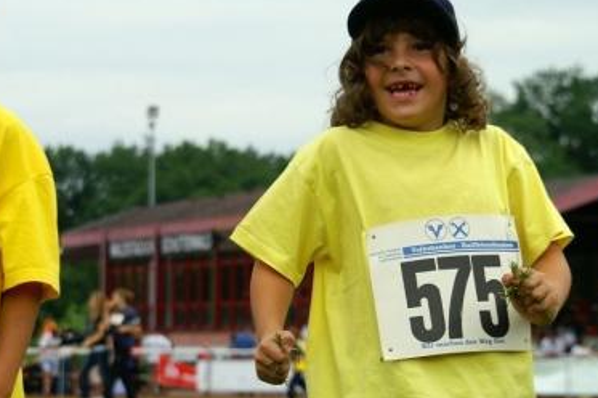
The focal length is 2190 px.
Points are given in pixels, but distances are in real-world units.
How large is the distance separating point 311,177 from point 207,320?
57.0 m

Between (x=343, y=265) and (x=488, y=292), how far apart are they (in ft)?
1.32

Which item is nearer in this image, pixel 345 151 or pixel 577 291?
pixel 345 151

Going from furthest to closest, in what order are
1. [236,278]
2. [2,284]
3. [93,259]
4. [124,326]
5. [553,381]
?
[93,259]
[236,278]
[553,381]
[124,326]
[2,284]

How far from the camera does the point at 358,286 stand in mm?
5784

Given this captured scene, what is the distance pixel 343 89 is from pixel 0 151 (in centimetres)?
110

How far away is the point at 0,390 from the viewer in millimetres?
5103

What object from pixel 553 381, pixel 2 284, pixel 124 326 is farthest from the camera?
pixel 553 381

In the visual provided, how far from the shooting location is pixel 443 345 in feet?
18.5

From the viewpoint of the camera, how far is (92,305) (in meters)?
39.5

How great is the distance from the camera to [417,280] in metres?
5.71

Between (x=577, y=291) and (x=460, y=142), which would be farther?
(x=577, y=291)

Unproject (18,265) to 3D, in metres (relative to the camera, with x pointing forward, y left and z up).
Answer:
(5.21, 0.67, -0.16)

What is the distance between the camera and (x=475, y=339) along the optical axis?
5652 mm

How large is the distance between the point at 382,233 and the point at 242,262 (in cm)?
5466

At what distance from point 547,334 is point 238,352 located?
41.9 feet

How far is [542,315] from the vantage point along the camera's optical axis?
18.4 feet

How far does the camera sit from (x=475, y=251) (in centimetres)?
574

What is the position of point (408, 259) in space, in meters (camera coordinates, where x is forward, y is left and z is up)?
(5.72, -0.28, -0.16)

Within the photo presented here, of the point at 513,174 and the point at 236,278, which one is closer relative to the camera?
the point at 513,174

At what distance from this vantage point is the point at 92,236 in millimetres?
72031

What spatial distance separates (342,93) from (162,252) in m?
60.3

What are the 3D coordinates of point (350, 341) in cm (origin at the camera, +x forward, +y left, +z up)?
(574, -13, -37)
